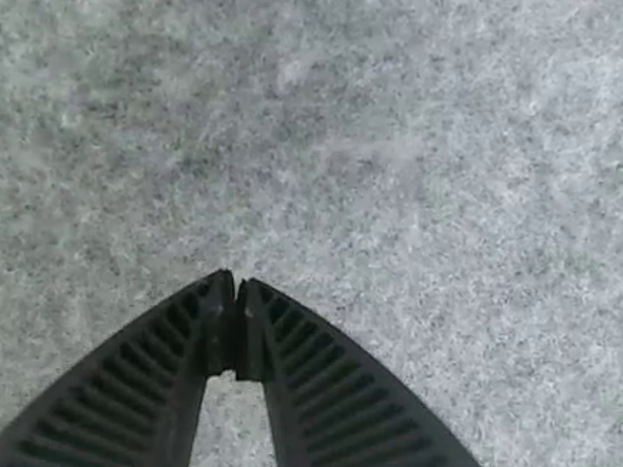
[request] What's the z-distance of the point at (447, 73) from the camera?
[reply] Maybe 16.0 centimeters.
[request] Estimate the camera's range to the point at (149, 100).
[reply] Somewhere near 14.7 centimeters.
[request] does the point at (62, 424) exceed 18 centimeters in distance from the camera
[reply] no
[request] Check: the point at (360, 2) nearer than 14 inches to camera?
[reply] yes
